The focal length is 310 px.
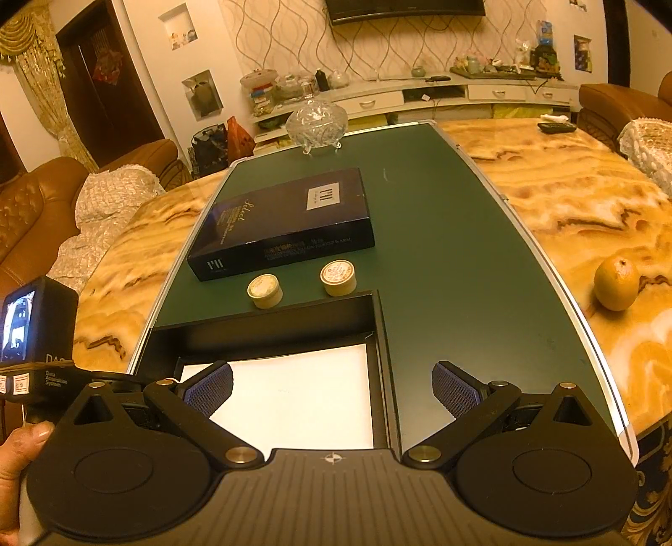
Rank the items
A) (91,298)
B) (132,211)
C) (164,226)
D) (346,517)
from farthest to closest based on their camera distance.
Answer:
(132,211)
(164,226)
(91,298)
(346,517)

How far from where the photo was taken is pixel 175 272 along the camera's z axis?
0.495 m

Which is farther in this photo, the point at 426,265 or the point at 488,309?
the point at 426,265

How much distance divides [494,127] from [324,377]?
784mm

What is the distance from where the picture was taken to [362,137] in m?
0.727

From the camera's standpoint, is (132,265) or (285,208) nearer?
(285,208)

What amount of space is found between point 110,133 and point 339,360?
2.889 m

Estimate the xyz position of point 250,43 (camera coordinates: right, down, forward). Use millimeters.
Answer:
(-571, -1683, 1617)

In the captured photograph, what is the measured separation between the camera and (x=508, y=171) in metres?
0.508

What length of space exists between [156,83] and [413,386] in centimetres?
256.5

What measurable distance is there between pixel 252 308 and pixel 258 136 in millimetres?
1838

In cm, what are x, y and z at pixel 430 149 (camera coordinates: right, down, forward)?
(20.6, -29.5, 59.9)

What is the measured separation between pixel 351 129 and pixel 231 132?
819 mm

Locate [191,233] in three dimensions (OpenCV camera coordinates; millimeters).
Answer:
(-282, -109, 572)

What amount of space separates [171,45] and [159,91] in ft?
1.239

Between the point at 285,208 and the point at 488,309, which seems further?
the point at 285,208

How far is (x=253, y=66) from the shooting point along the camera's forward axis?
1.739 metres

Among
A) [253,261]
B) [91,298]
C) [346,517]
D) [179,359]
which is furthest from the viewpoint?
[91,298]

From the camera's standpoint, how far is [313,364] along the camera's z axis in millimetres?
312

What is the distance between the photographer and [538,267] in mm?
324

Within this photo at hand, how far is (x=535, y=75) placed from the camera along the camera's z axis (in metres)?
1.490

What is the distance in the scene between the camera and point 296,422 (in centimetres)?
27.1

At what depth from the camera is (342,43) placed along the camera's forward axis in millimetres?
1659
